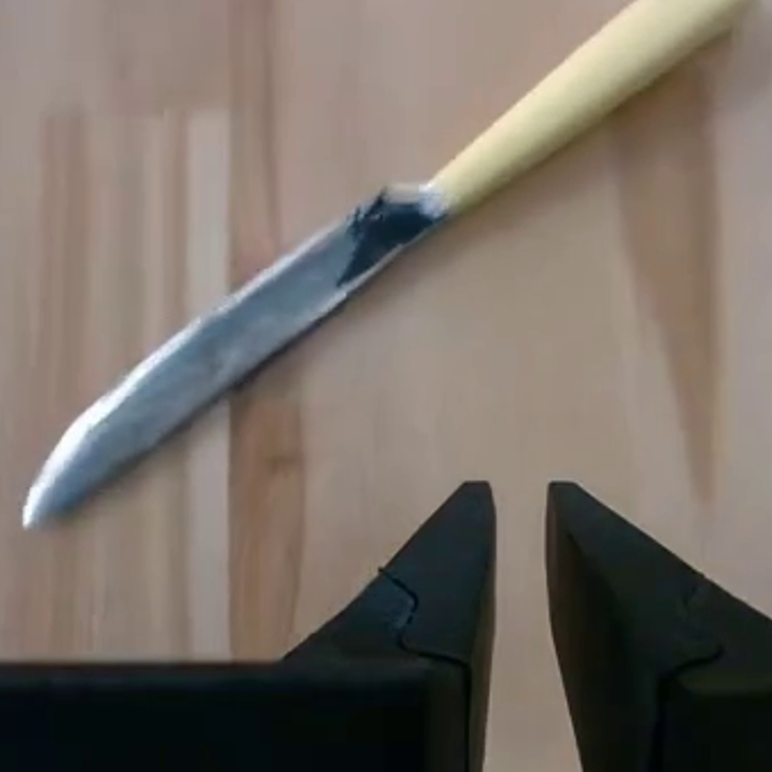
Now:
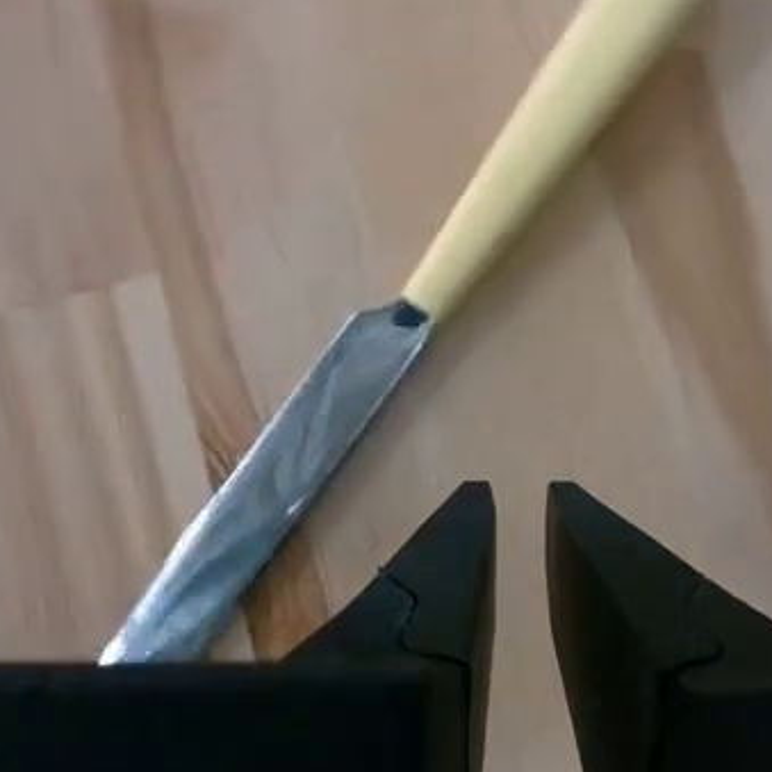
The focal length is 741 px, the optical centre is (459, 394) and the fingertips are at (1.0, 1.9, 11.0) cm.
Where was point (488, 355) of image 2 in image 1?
[481, 257]
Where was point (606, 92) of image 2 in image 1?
[644, 67]
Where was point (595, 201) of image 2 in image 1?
[599, 164]
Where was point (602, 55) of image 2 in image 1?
[654, 32]
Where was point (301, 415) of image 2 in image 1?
[320, 254]
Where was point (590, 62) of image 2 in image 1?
[643, 35]
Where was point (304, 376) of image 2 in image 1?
[328, 225]
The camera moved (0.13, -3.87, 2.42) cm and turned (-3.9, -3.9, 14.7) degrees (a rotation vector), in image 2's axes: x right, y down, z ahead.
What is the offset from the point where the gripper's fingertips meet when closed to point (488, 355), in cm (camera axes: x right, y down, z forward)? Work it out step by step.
Match in image 1: (481, 257)
Lens distortion: small
Corrected for the turn = (481, 257) rotated by (3.9, 3.9, -14.7) degrees = (489, 197)
Disparity in y = 197 - 355 = -158 px
Pixels from centre = 197 - 394 = -197 px
Depth = (focal length * move down - pixels from centre * move ahead) / disparity = (741 * (-3.87) - (-197) * 2.42) / (-158) = (-2867.67 - (-476.74)) / (-158) = -2390.93 / (-158) = 15.1 cm
Right of the camera = (x - centre x) * depth / focal length = (488 - 459) * 15.1 / 741 = 0.6 cm
Down from the camera = (y - centre y) * depth / focal length = (355 - 394) * 15.1 / 741 = -0.8 cm
From the fingertips = (right, down, depth) - fingertips = (0.6, -0.8, 15.1) - (1.0, 1.9, 11.0) = (-0.4, -2.7, 4.1) cm
Between the fingers? no
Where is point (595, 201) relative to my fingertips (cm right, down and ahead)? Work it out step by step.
Match in image 1: (599, 164)
Lens distortion: small
Corrected for the turn = (599, 164) rotated by (3.9, 3.9, -14.7) degrees = (583, 69)
Disparity in y = 69 - 201 = -132 px
Pixels from centre = 69 - 394 = -325 px
Depth = (focal length * move down - pixels from centre * move ahead) / disparity = (741 * (-3.87) - (-325) * 2.42) / (-132) = (-2867.67 - (-786.5)) / (-132) = -2081.17 / (-132) = 15.8 cm
Right of the camera = (x - centre x) * depth / focal length = (595 - 459) * 15.8 / 741 = 2.9 cm
Down from the camera = (y - centre y) * depth / focal length = (201 - 394) * 15.8 / 741 = -4.1 cm
From the fingertips = (right, down, depth) - fingertips = (2.9, -4.1, 15.8) - (1.0, 1.9, 11.0) = (1.9, -6.0, 4.8) cm
Between the fingers? no
